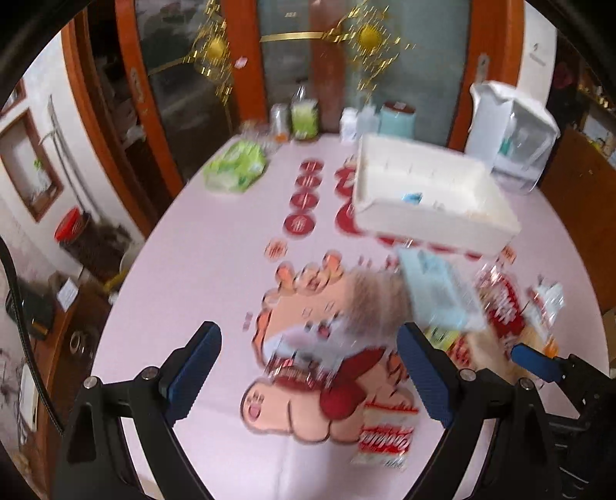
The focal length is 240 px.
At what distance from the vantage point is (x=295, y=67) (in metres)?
0.512

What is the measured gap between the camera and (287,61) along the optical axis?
1.633ft

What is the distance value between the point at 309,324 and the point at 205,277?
0.183 m

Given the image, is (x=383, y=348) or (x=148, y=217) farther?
(x=148, y=217)

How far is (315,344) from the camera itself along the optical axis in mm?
288

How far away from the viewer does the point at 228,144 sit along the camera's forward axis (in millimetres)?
653

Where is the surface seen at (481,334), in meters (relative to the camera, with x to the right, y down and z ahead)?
(0.254, 0.107, 0.261)

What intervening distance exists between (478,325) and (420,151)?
405 millimetres

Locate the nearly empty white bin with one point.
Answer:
[431,192]

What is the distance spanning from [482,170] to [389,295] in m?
0.433

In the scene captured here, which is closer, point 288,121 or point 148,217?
point 288,121

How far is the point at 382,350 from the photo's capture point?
0.279 metres

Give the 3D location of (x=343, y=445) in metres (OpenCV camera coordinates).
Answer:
(0.043, 0.212, 0.209)

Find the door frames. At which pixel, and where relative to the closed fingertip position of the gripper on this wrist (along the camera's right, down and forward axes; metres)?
[149, 122], offset (-0.620, -0.583, 0.532)

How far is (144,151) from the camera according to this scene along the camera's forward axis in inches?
37.50

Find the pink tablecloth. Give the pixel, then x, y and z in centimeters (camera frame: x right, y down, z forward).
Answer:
(184, 269), at (-20.7, 1.5, 36.8)

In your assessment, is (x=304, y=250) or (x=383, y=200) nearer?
(x=383, y=200)

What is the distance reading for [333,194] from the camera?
47.1cm

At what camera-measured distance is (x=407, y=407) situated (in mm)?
230

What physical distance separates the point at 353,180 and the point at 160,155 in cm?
83.1
